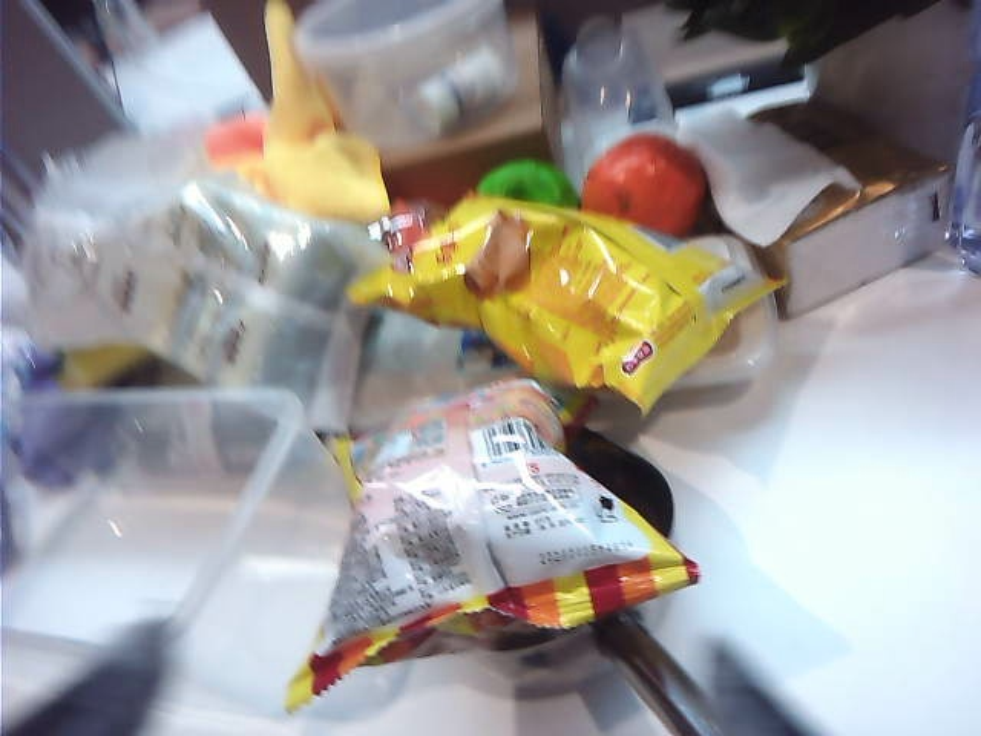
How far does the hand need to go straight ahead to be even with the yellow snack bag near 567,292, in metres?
Still 0.245 metres.
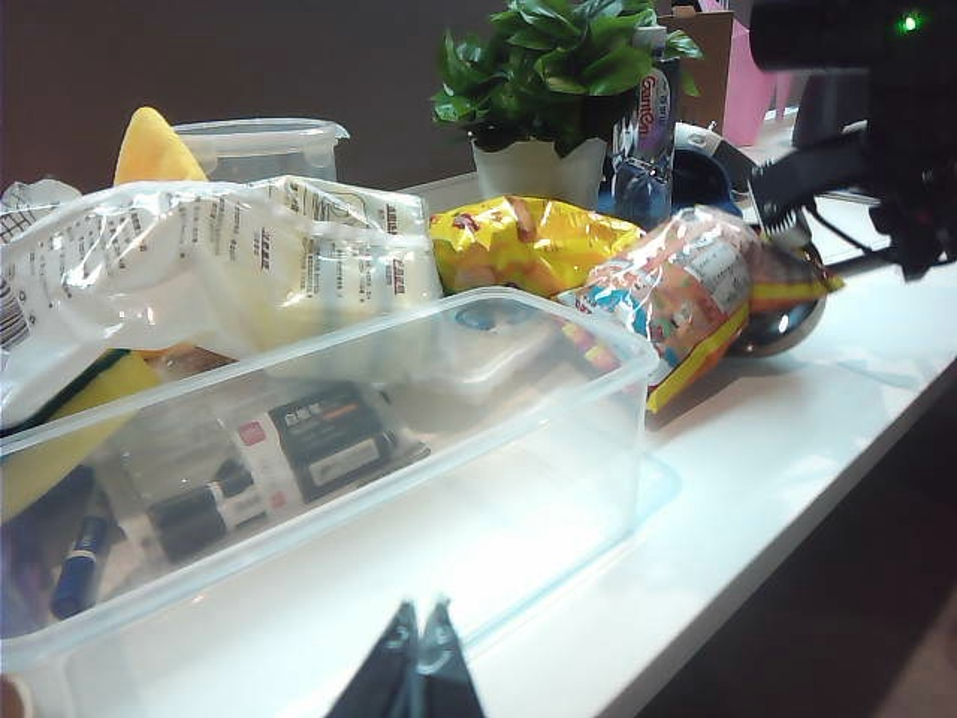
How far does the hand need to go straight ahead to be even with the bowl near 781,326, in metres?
Still 0.365 metres.
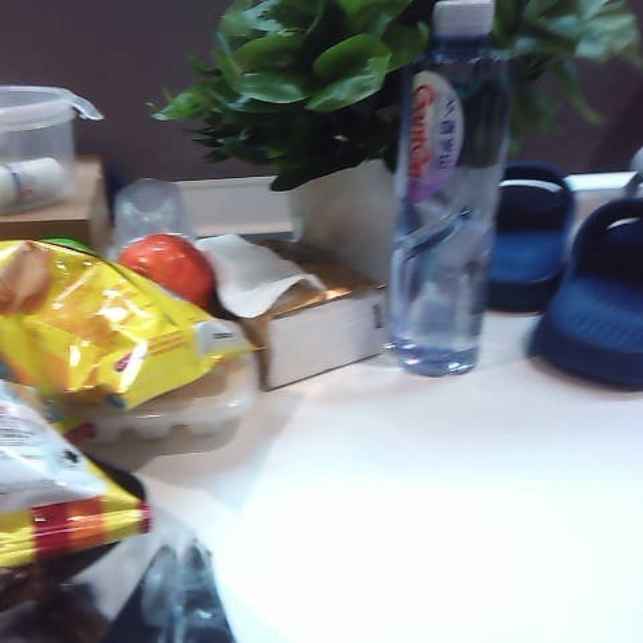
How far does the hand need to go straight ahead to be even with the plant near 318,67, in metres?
Still 0.323 metres.
